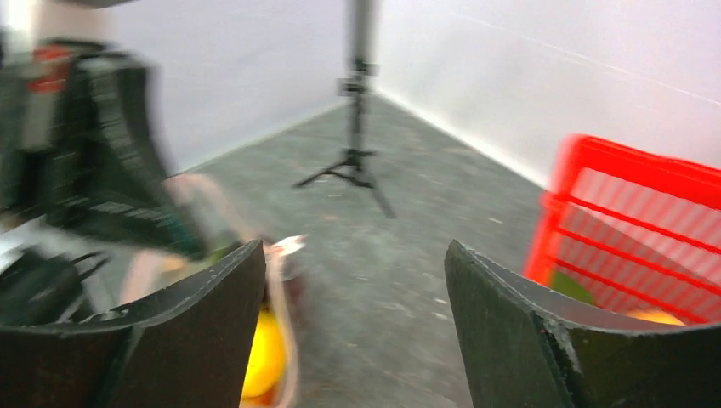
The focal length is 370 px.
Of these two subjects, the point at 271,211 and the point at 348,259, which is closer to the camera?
the point at 348,259

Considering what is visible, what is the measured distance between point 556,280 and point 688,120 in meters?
0.308

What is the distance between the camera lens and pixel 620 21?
0.534 metres

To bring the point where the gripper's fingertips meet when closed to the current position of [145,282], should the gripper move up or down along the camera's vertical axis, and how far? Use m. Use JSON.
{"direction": "down", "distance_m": 0.033}

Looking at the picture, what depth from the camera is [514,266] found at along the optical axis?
0.571m

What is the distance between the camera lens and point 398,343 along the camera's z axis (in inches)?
18.77

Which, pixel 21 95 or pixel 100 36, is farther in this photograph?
pixel 100 36

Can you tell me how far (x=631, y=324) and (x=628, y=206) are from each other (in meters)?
0.514

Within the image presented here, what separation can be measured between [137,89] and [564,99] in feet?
2.170

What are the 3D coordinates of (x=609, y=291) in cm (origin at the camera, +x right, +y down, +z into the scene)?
(33.7, 11.5, 49.0)

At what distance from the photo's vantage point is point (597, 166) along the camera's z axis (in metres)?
0.407

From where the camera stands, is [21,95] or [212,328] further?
[21,95]

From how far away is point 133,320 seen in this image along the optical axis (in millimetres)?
71

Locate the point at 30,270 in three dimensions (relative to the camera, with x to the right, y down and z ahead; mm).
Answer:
(-330, 66, 366)

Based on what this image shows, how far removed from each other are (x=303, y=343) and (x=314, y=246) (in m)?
0.160

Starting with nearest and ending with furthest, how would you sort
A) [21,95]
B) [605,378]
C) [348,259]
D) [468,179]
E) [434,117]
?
[605,378], [21,95], [348,259], [468,179], [434,117]

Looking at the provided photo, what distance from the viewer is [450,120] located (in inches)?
33.08

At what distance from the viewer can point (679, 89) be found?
0.518 meters

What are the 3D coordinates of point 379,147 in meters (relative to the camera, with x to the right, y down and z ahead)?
(0.044, -0.123, 0.783)

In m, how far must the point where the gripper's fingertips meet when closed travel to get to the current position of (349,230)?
0.464

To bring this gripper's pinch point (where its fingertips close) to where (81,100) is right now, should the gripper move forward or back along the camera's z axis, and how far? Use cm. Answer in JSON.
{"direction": "forward", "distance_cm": 2.6}

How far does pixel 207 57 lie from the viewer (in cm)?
69.1

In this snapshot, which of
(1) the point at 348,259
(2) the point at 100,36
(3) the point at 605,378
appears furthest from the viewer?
(1) the point at 348,259

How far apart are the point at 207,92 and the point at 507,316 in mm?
766

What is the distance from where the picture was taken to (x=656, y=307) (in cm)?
47.0

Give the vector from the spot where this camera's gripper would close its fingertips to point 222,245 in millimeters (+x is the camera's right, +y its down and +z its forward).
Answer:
(-88, 9, 90)

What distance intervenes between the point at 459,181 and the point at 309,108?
0.429 meters
